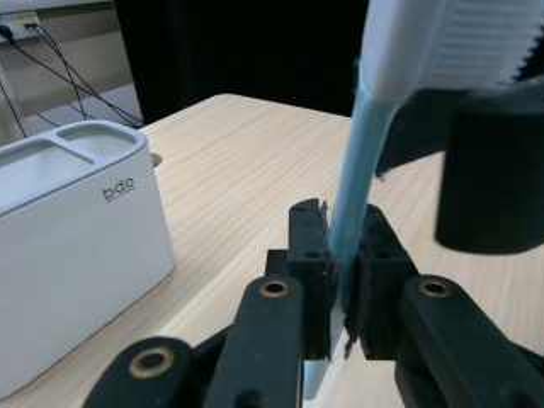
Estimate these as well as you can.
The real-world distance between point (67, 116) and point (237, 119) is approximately 44.9 inches.
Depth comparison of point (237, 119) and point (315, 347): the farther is point (237, 119).
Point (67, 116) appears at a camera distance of 55.9 inches.
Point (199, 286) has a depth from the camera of 11.3 inches.
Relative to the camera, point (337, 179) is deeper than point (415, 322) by 13.3 inches.
